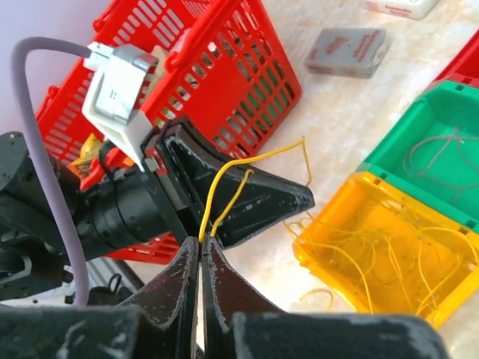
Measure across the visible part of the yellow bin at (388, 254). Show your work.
True size ≈ 17.2 cm
Edges: (318, 216), (465, 300)
Size in pixels = √((465 - 318)² + (300 - 216)²) = 169 px
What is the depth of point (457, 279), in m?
0.337
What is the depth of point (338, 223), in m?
0.419
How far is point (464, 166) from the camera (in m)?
0.372
